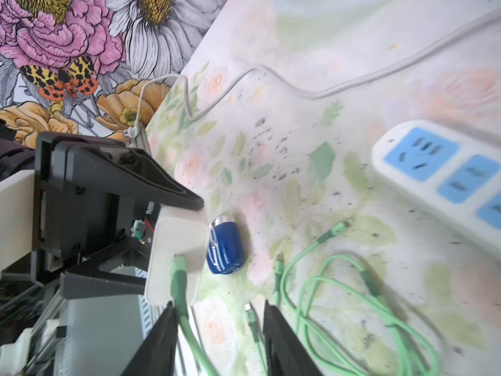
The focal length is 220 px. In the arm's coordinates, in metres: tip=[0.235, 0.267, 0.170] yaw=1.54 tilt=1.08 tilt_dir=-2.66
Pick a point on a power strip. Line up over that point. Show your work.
Power strip: at (473, 182)
Where the gripper would land: (339, 304)
Offset right in the picture ≈ 0.109 m
Offset up in the picture ≈ 0.076 m
Picture right, in the arm's axes = (cos(yaw), sin(yaw)) = (cos(1.54), sin(1.54)) = (0.031, 1.000)
Picture up, in the arm's axes = (-sin(yaw), cos(yaw)) = (-1.000, 0.031)
Move = offset right · picture right + offset up · picture up = 0.109 · (0.031, 1.000) + 0.076 · (-1.000, 0.031) = (-0.073, 0.111) m
Target = tip + move = (0.235, 0.267) + (-0.073, 0.111) = (0.162, 0.378) m
Distance to move = √((-0.073)² + 0.111²) = 0.133 m
Lined up to begin with (within 0.02 m)? 0.133 ≥ 0.02, so no
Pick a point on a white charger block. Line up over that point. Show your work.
White charger block: at (180, 229)
Where the gripper would land: (339, 304)
Offset right in the picture ≈ -0.029 m
Offset up in the picture ≈ 0.039 m
Picture right, in the arm's axes = (cos(yaw), sin(yaw)) = (cos(1.54), sin(1.54)) = (0.031, 1.000)
Picture up, in the arm's axes = (-sin(yaw), cos(yaw)) = (-1.000, 0.031)
Move = offset right · picture right + offset up · picture up = -0.029 · (0.031, 1.000) + 0.039 · (-1.000, 0.031) = (-0.040, -0.028) m
Target = tip + move = (0.235, 0.267) + (-0.040, -0.028) = (0.195, 0.239) m
Distance to move = √((-0.040)² + (-0.028)²) = 0.049 m
Lined up to begin with (within 0.02 m)? 0.049 ≥ 0.02, so no
